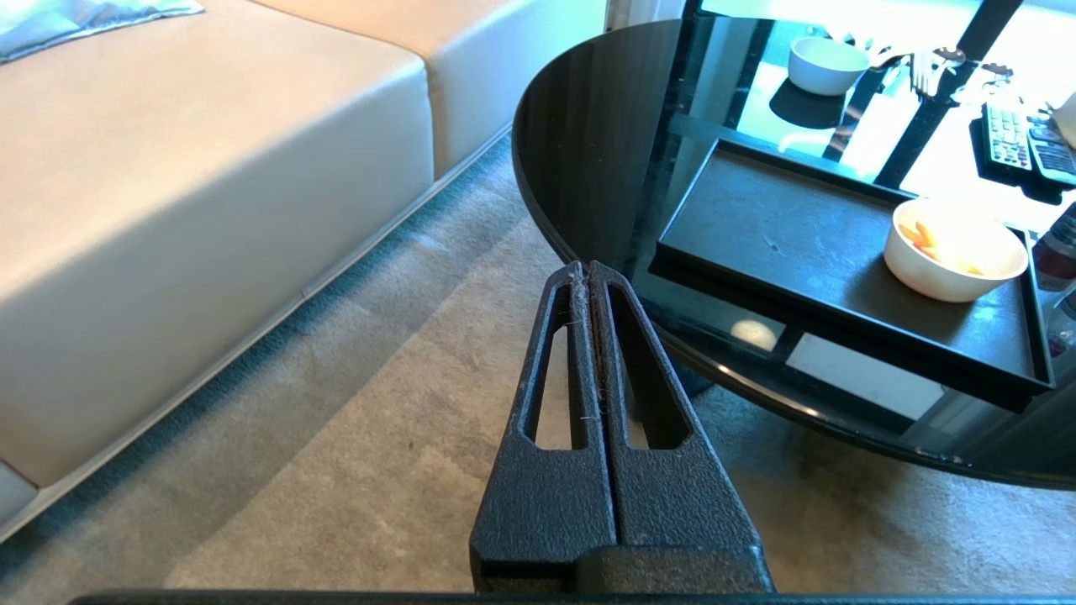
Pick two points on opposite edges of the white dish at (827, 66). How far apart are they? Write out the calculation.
Physical span ~ 10.7 cm
Endpoints: (788, 60), (861, 72)
Apparent span = sqrt((861 - 788)**2 + (72 - 60)**2) = 74 px
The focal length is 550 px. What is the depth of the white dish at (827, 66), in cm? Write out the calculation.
Depth = focal length * physical span / apparent span = 550 * 10.7 / 74 = 79.5 cm
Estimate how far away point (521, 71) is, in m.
1.272
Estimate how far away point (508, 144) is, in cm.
148.9
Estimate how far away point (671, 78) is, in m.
0.858
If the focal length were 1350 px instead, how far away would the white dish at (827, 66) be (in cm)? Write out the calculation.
Depth = focal length * physical span / apparent span = 1350 * 10.7 / 74 = 195.2 cm
